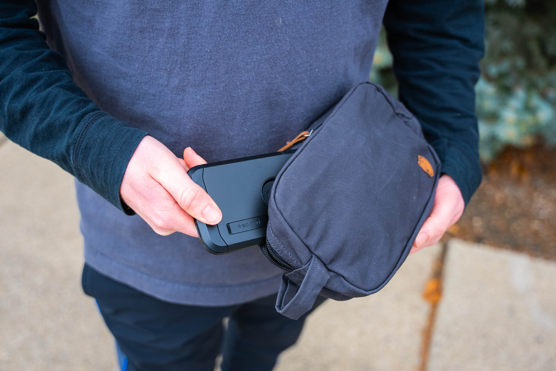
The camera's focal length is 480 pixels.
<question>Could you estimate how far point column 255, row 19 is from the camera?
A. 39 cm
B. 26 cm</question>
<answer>A. 39 cm</answer>
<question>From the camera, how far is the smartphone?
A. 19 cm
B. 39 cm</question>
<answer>B. 39 cm</answer>
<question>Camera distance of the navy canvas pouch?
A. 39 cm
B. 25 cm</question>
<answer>A. 39 cm</answer>
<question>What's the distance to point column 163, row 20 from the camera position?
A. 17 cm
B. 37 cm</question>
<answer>B. 37 cm</answer>
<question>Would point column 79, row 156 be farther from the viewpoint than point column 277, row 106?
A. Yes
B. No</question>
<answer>B. No</answer>
